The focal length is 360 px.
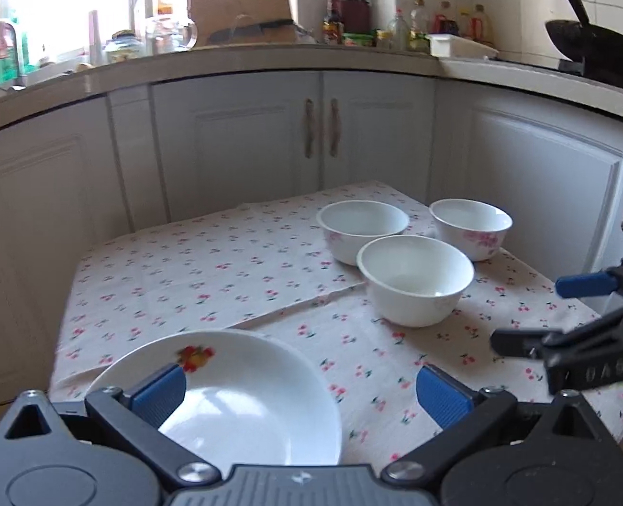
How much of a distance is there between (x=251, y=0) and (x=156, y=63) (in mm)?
655

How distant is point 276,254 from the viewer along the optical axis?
44.9 cm

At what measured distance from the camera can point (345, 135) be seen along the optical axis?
84.6 cm

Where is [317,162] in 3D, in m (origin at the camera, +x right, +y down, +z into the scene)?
(0.016, -0.220, 0.850)

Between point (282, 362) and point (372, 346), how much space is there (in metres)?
0.10

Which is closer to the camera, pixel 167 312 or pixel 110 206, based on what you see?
pixel 167 312

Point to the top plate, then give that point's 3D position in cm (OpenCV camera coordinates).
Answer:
(253, 392), at (-4.3, 10.3, 24.7)

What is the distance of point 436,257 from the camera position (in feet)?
1.17

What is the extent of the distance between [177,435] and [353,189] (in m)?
0.53

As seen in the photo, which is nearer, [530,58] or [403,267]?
[403,267]

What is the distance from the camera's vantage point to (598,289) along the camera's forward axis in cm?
20.5

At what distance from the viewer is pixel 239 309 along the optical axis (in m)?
0.36

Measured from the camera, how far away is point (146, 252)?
0.47 m

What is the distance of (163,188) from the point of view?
0.70 meters

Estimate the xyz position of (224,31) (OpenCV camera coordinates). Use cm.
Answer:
(-26.4, -69.9, 93.4)

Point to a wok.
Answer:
(593,48)

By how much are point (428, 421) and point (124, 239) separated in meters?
0.49

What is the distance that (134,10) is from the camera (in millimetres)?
906

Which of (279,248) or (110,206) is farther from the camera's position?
(110,206)
